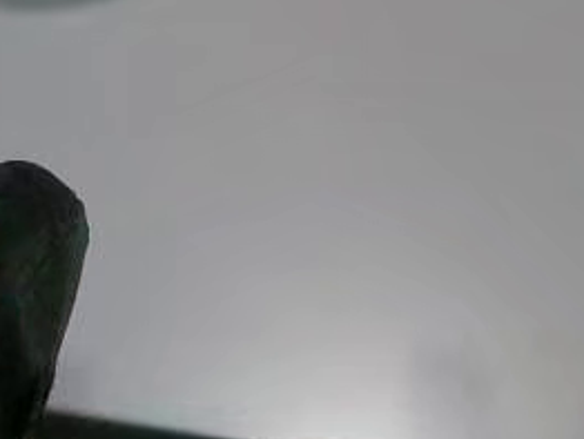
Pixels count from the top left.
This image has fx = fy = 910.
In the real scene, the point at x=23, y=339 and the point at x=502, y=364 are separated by 12.5 centimetres, point to point.
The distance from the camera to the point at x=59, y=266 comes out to 9.4 centimetres.
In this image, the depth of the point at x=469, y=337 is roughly 19.3 centimetres.
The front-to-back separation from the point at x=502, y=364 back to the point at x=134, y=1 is 13.9 centimetres.
